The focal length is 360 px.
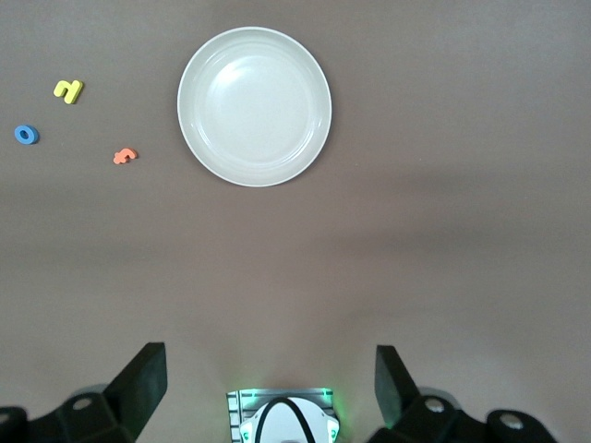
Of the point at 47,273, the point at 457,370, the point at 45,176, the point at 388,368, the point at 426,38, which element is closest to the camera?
the point at 388,368

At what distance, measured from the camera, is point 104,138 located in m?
0.49

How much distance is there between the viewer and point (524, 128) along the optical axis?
50.3 centimetres

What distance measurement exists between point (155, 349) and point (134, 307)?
501 mm

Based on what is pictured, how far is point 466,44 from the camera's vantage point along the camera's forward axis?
1.517ft

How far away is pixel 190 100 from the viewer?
461 mm

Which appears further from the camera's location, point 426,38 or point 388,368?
point 426,38

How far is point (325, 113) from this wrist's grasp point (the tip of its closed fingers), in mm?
369

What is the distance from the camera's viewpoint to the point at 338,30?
0.45 metres

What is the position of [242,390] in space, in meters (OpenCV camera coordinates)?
(-0.102, 0.309, 0.654)

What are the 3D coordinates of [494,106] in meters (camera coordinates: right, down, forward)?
(0.272, -0.161, 0.491)

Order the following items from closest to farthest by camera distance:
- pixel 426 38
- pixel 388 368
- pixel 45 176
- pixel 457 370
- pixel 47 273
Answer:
pixel 388 368 < pixel 426 38 < pixel 45 176 < pixel 47 273 < pixel 457 370

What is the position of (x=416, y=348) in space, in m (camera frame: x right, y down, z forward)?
(0.211, 0.222, 0.630)

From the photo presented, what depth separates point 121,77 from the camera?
18.22 inches

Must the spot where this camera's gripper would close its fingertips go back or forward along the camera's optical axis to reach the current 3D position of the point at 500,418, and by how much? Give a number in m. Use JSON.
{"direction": "back", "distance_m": 0.066}

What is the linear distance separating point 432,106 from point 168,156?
37.3cm

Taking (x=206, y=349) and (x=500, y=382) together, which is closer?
(x=206, y=349)

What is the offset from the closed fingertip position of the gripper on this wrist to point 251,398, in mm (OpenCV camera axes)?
(-75, 267, 498)

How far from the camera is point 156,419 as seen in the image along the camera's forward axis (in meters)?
0.67

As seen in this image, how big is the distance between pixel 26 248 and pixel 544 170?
79.0 centimetres

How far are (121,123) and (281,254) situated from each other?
0.29 meters

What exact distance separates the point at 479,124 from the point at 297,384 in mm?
528

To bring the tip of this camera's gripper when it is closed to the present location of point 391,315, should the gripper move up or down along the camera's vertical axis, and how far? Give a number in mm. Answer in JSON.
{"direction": "down", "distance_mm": 97}

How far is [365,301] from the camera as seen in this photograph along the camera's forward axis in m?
0.59

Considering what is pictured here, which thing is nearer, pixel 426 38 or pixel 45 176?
pixel 426 38

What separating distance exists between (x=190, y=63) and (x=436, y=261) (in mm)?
458

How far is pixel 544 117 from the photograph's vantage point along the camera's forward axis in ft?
1.63
